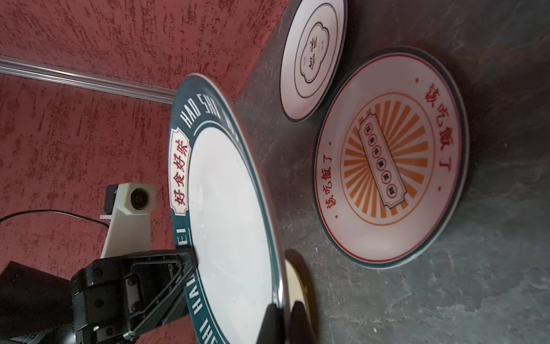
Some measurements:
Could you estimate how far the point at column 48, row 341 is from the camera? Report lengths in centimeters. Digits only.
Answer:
25.9
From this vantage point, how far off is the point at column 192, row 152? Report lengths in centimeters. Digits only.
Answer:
19.2
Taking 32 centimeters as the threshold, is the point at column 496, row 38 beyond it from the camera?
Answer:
No
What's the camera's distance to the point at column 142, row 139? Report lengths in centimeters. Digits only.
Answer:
82.8
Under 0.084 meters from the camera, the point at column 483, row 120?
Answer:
No
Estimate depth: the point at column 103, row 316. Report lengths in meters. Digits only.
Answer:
0.219
